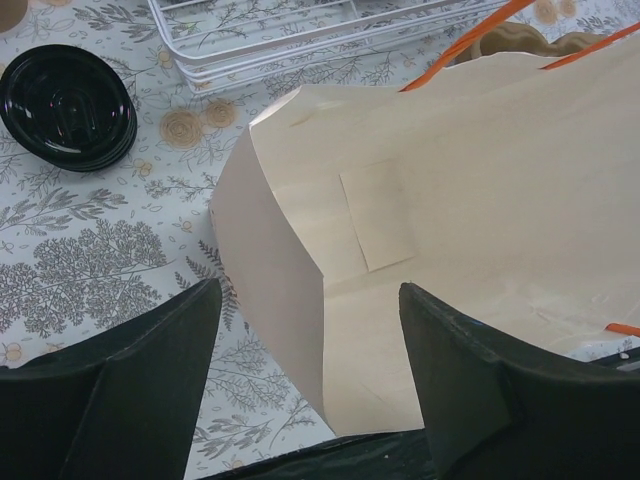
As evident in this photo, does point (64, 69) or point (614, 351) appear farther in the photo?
point (614, 351)

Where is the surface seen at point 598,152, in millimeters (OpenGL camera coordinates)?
(161, 51, -218)

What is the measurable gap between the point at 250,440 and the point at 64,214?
27.5 cm

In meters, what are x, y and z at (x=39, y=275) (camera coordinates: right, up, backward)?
(-0.239, -0.028, -0.340)

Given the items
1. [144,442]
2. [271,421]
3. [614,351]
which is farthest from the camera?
[614,351]

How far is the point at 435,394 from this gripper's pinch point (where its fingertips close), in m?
0.060

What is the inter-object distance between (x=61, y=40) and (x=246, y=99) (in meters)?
0.171

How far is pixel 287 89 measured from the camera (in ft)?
1.343

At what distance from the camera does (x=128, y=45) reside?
1.203 ft

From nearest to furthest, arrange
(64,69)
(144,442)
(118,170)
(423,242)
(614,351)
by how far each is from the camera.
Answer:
1. (144,442)
2. (64,69)
3. (118,170)
4. (423,242)
5. (614,351)

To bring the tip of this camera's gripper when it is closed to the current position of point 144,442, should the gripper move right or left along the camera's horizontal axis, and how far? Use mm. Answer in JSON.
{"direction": "left", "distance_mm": 35}

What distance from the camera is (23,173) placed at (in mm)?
339

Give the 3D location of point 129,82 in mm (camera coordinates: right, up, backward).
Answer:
(-172, 152, -366)

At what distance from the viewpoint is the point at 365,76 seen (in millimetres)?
436

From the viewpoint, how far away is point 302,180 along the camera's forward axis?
16.07 inches

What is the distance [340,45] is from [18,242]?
0.371 metres

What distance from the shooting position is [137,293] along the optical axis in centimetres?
36.1

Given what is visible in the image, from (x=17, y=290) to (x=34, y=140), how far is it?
13.3cm

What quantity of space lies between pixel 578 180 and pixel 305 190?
0.245 meters

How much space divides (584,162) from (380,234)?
8.91 inches

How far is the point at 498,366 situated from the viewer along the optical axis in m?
0.072

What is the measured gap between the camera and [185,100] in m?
0.380

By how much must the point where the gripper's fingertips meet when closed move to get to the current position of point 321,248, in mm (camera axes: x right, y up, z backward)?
(11, 13, -264)

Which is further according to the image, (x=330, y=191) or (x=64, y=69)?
(x=330, y=191)

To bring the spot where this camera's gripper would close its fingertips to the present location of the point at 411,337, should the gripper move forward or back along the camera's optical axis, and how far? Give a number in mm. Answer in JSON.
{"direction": "back", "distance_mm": 20}

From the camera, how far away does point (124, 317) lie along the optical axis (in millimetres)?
358

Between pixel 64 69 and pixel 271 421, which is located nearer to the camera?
pixel 64 69
